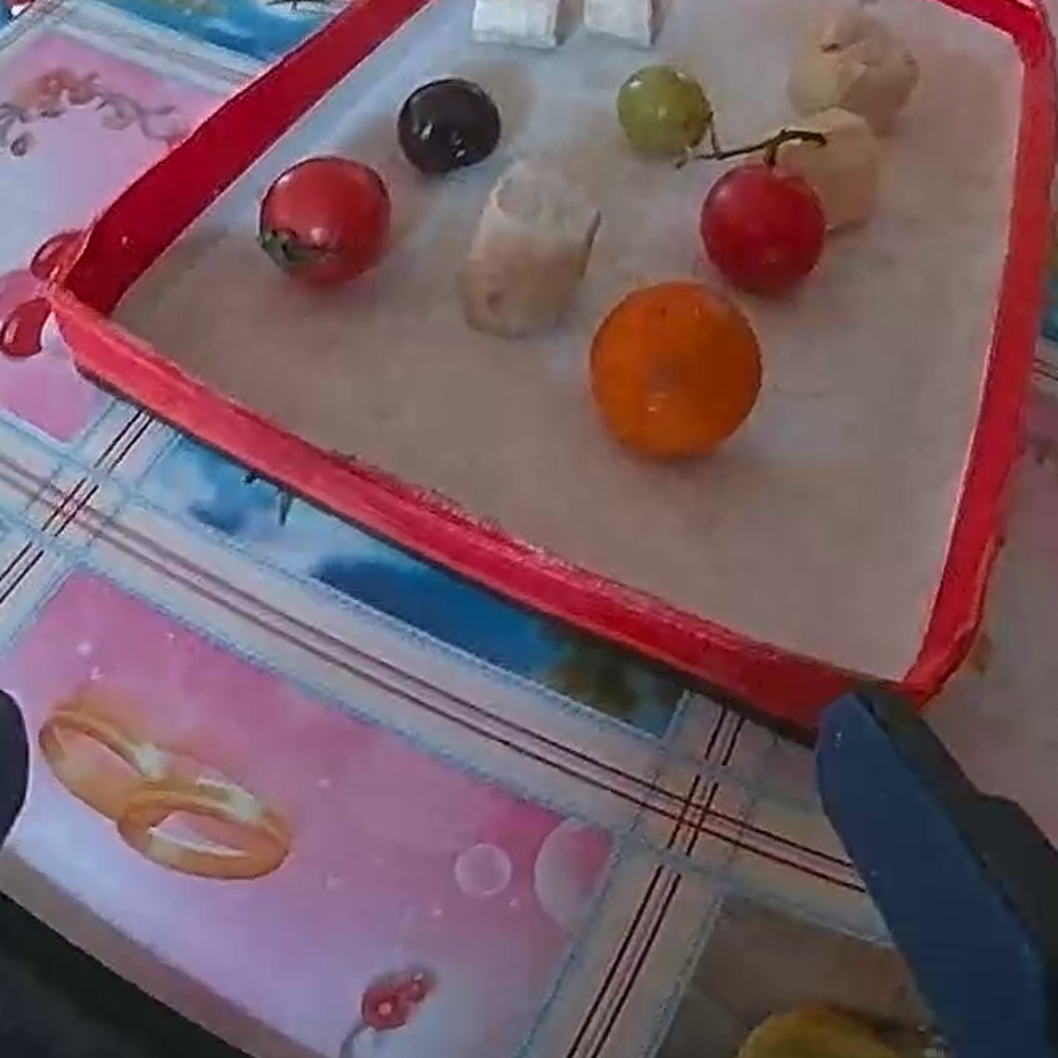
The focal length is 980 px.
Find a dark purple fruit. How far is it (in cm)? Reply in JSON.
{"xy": [446, 121], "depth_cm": 24.9}
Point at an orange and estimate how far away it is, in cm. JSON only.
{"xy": [675, 352], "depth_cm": 18.6}
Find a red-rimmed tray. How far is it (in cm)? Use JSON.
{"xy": [826, 552], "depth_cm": 19.0}
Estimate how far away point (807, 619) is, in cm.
18.2
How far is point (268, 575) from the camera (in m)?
0.194
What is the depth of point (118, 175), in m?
0.271
